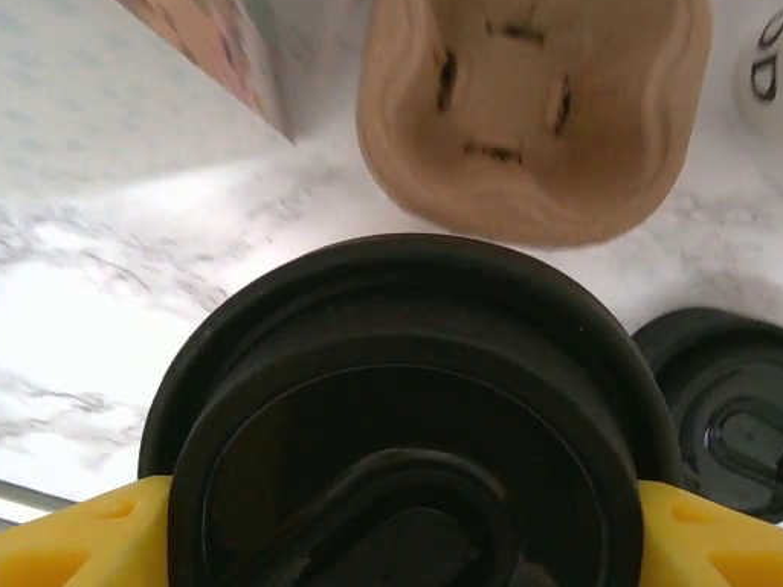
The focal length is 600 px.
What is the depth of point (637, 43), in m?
0.191
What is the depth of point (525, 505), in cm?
8.4
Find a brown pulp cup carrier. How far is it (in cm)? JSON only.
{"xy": [538, 49], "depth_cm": 22.0}
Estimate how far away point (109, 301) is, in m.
0.254
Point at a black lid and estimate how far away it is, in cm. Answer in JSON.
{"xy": [754, 397], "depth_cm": 23.0}
